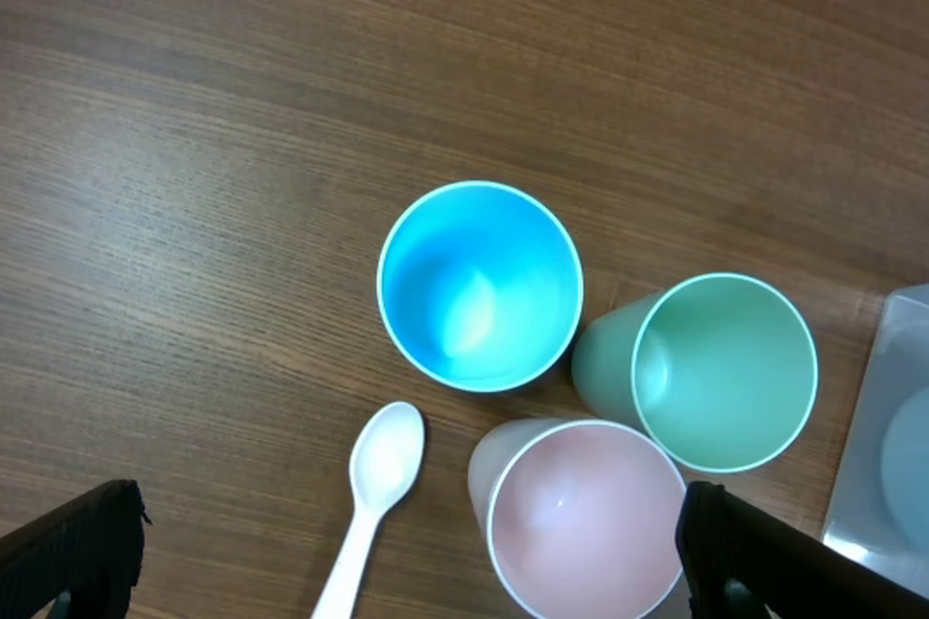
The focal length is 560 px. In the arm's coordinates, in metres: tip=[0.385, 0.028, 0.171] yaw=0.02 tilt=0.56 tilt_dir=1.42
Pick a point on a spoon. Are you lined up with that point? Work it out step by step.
Spoon: at (387, 449)
Where the gripper would land: (373, 416)
Offset right in the picture ≈ 0.007 m
Offset up in the picture ≈ -0.016 m
Picture right, in the arm's axes = (cos(yaw), sin(yaw)) = (cos(0.02), sin(0.02)) = (1.000, 0.020)
Picture up, in the arm's axes = (-sin(yaw), cos(yaw)) = (-0.020, 1.000)
Move = offset right × picture right + offset up × picture up = 0.007 × (1.000, 0.020) + (-0.016) × (-0.020, 1.000) = (0.007, -0.016) m
Goal = tip + move = (0.385, 0.028) + (0.007, -0.016) = (0.392, 0.012) m
Distance to move = √(0.007² + (-0.016)²) = 0.017 m
Lined up (within 0.02 m)? 0.017 < 0.02, so yes
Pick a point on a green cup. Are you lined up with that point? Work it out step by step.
Green cup: at (697, 360)
Where the gripper would land: (373, 416)
Offset right in the picture ≈ 0.159 m
Offset up in the picture ≈ 0.028 m
Picture right, in the arm's axes = (cos(yaw), sin(yaw)) = (cos(0.02), sin(0.02)) = (1.000, 0.020)
Picture up, in the arm's axes = (-sin(yaw), cos(yaw)) = (-0.020, 1.000)
Move = offset right × picture right + offset up × picture up = 0.159 × (1.000, 0.020) + 0.028 × (-0.020, 1.000) = (0.158, 0.031) m
Goal = tip + move = (0.385, 0.028) + (0.158, 0.031) = (0.543, 0.059) m
Distance to move = √(0.158² + 0.031²) = 0.161 m
Lined up (within 0.02 m)? 0.161 ≥ 0.02, so no
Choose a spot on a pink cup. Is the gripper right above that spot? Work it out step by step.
Pink cup: at (544, 496)
Where the gripper would land: (373, 416)
Offset right in the picture ≈ 0.082 m
Offset up in the picture ≈ -0.038 m
Picture right, in the arm's axes = (cos(yaw), sin(yaw)) = (cos(0.02), sin(0.02)) = (1.000, 0.020)
Picture up, in the arm's axes = (-sin(yaw), cos(yaw)) = (-0.020, 1.000)
Move = offset right × picture right + offset up × picture up = 0.082 × (1.000, 0.020) + (-0.038) × (-0.020, 1.000) = (0.083, -0.036) m
Goal = tip + move = (0.385, 0.028) + (0.083, -0.036) = (0.468, -0.008) m
Distance to move = √(0.083² + (-0.036)²) = 0.090 m
Lined up (within 0.02 m)? 0.090 ≥ 0.02, so no
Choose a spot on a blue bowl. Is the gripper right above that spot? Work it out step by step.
Blue bowl: at (479, 265)
Where the gripper would land: (373, 416)
Offset right in the picture ≈ 0.051 m
Offset up in the picture ≈ 0.074 m
Picture right, in the arm's axes = (cos(yaw), sin(yaw)) = (cos(0.02), sin(0.02)) = (1.000, 0.020)
Picture up, in the arm's axes = (-sin(yaw), cos(yaw)) = (-0.020, 1.000)
Move = offset right × picture right + offset up × picture up = 0.051 × (1.000, 0.020) + 0.074 × (-0.020, 1.000) = (0.050, 0.075) m
Goal = tip + move = (0.385, 0.028) + (0.050, 0.075) = (0.435, 0.103) m
Distance to move = √(0.050² + 0.075²) = 0.090 m
Lined up (within 0.02 m)? 0.090 ≥ 0.02, so no
